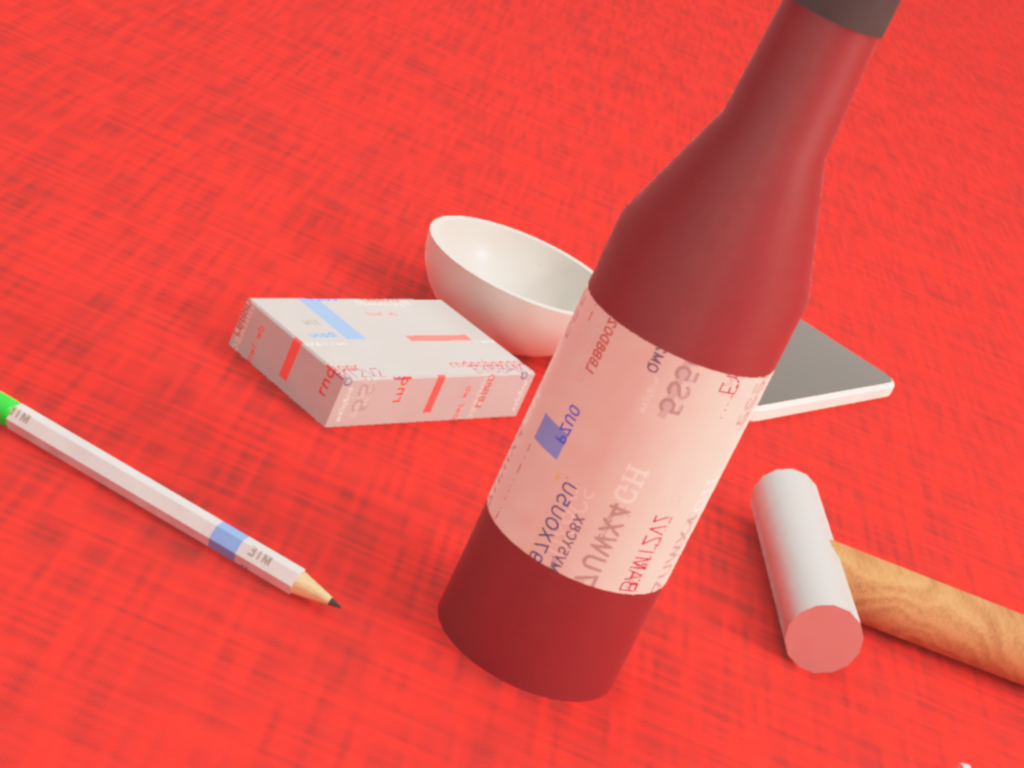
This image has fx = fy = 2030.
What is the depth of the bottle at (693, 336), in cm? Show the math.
Actual size ≈ 5.9 cm
Endpoints: (586, 286), (772, 374)
Size in the image = √((772 - 586)² + (374 - 286)²) = 206 px
Distance = focal length × actual size / size in the image = 2030 × 5.9 / 206 = 58.1 cm
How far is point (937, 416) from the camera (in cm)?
102.3
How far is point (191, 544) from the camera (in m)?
0.601
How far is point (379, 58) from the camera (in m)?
1.206
